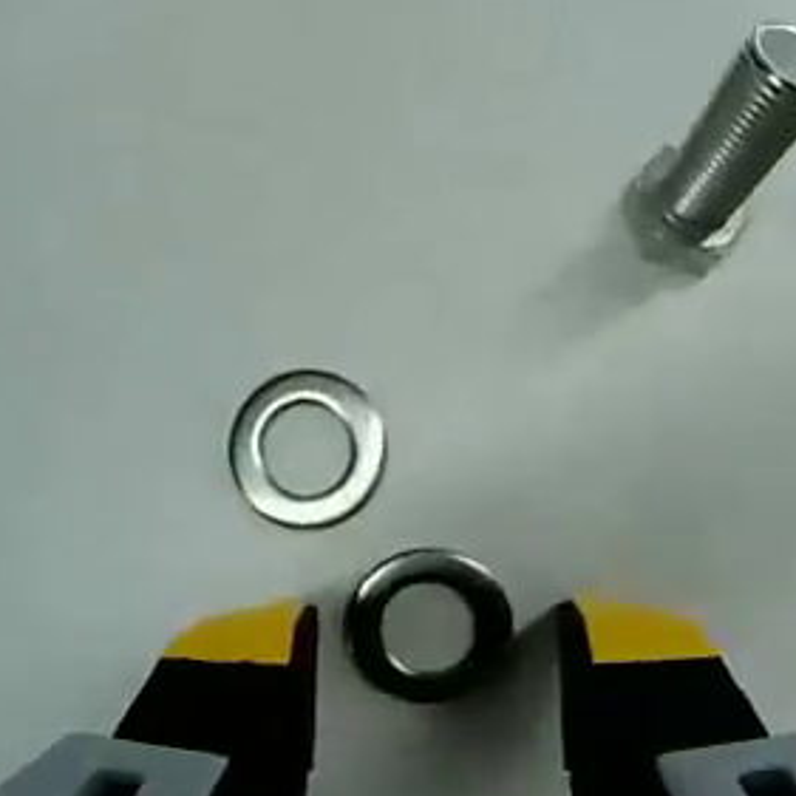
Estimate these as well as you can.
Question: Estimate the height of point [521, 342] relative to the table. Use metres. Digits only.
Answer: 0.000

